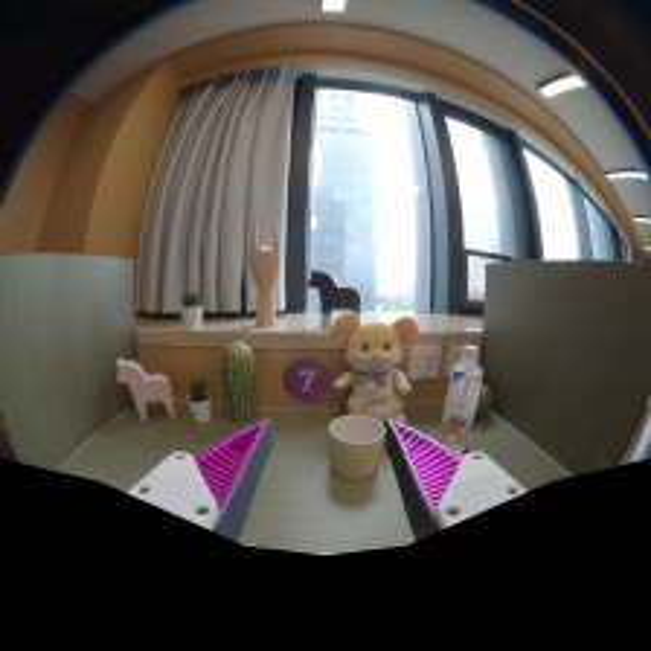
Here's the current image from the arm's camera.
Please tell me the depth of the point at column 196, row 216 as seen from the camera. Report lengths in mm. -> About 795 mm from the camera.
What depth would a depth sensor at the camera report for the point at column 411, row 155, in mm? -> Roughly 1171 mm.
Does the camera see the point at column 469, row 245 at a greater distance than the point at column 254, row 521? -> yes
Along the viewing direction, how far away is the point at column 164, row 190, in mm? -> Around 753 mm.
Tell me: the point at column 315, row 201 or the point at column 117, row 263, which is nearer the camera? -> The point at column 117, row 263, it seems.
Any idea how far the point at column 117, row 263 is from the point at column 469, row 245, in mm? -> Best guess: 1553 mm.
